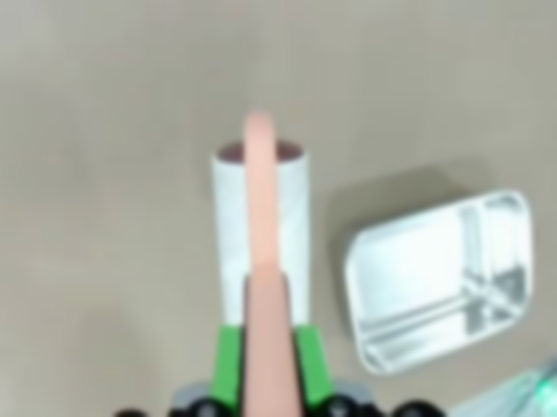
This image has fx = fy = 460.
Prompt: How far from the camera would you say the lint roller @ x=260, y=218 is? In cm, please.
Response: 16.0 cm

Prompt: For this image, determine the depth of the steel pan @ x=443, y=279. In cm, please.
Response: 43.0 cm

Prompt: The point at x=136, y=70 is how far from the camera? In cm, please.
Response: 34.1 cm

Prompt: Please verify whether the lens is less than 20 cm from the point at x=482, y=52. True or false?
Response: false

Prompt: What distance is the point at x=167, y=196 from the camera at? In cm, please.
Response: 35.9 cm

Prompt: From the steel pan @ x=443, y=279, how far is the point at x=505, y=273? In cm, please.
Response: 6.5 cm

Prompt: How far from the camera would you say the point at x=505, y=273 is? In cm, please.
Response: 41.7 cm

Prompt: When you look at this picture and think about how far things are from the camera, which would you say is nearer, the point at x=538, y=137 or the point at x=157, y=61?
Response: the point at x=157, y=61

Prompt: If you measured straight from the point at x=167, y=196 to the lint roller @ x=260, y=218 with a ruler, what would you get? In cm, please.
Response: 21.6 cm

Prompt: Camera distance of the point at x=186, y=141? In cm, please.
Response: 35.7 cm

